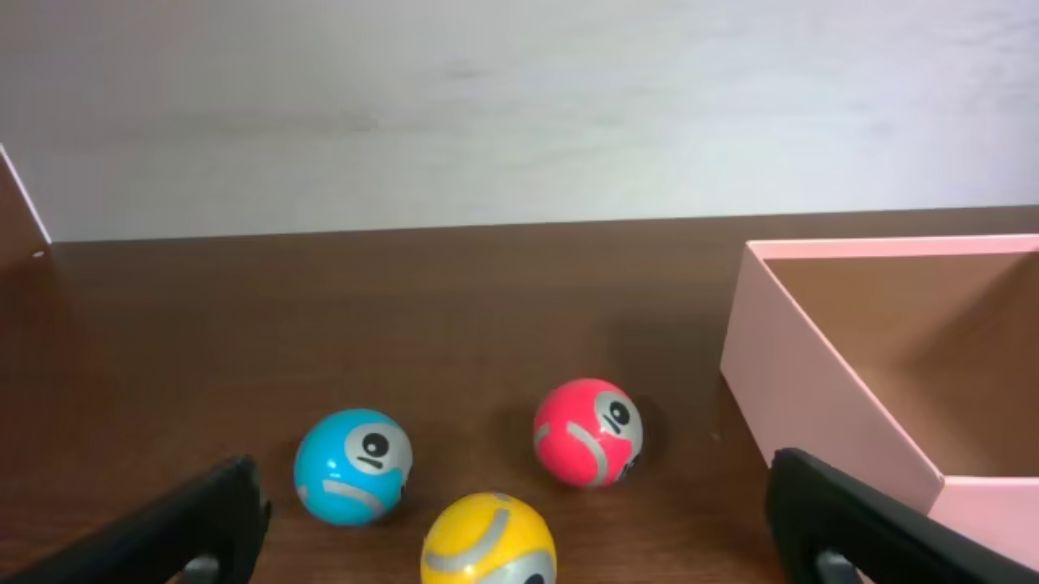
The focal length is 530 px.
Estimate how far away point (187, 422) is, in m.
0.356
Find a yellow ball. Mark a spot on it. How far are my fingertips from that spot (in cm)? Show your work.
Where the fingertips would meet: pixel (515, 479), depth ≈ 9.5 cm
Yellow ball: pixel (489, 541), depth ≈ 20.9 cm
Forward = object depth - fingertip depth = 20.9 - 9.5 = 11.4 cm
Right of the fingertips ≈ -1.2 cm
Down from the fingertips ≈ 6.5 cm
Total distance = √(forward² + right² + down²) = √(11.4² + (-1.2)² + 6.5²) = 13.2 cm
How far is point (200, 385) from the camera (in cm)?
38.9
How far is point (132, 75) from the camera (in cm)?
53.4
